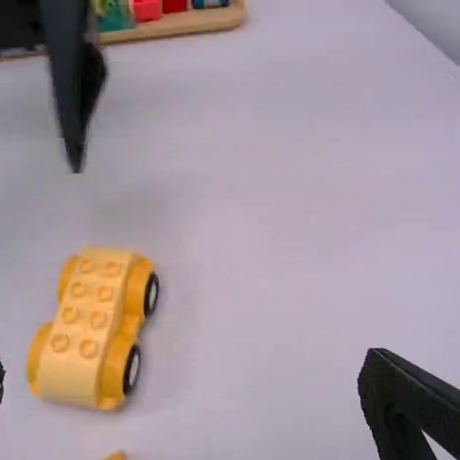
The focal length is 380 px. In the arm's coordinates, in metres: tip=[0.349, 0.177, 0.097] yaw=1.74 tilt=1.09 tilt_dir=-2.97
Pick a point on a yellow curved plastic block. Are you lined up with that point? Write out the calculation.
Yellow curved plastic block: pixel (85, 354)
Going straight down, the gripper lands at: (191, 445)
Error right in the picture: about -0.053 m
Error up in the picture: about 0.038 m
Picture right, in the arm's axes = (cos(yaw), sin(yaw)) = (cos(1.74), sin(1.74)) = (-0.168, 0.986)
Picture up, in the arm's axes = (-sin(yaw), cos(yaw)) = (-0.986, -0.168)
Move = error right * picture right + error up * picture up = -0.053 * (-0.168, 0.986) + 0.038 * (-0.986, -0.168) = (-0.029, -0.059) m
Goal = tip + move = (0.349, 0.177) + (-0.029, -0.059) = (0.320, 0.118) m
Length of the move = sqrt((-0.029)^2 + (-0.059)^2) = 0.066 m
Lined up (within 0.02 m)? 0.066 >= 0.02, so no
